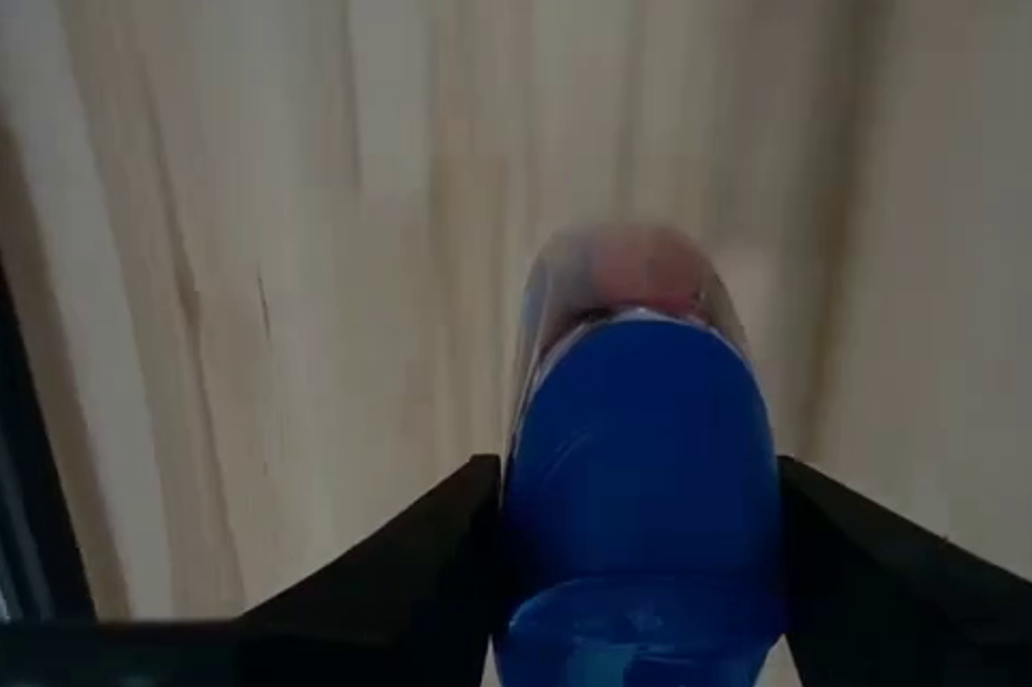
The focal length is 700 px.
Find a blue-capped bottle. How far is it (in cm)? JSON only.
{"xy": [641, 506], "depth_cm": 8.5}
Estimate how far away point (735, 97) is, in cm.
22.3
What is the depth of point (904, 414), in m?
0.213
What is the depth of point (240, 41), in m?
0.218
